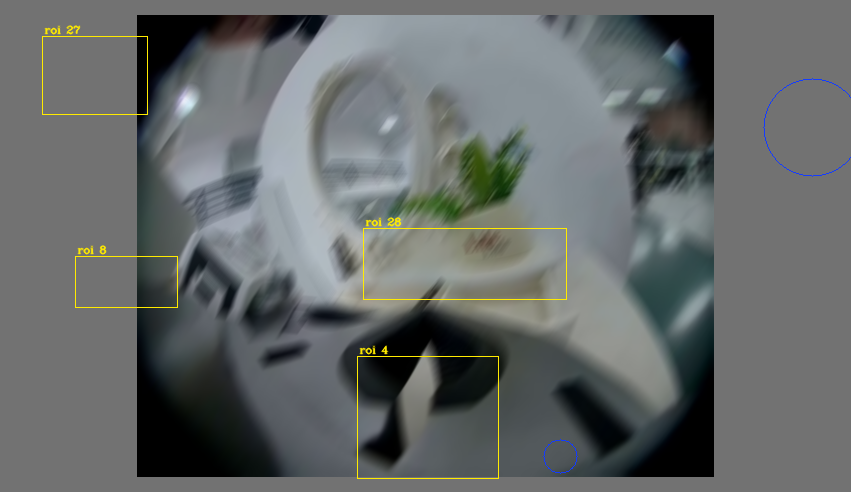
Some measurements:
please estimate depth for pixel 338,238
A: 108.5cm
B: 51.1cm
B
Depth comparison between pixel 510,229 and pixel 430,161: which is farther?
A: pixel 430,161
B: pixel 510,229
A
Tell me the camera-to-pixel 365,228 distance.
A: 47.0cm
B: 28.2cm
A
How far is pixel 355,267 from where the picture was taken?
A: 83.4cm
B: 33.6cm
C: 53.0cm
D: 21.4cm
C
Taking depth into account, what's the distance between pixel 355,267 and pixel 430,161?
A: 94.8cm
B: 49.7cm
B
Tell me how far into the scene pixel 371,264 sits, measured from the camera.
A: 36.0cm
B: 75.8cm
A
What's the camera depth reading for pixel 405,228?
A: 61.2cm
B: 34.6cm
B
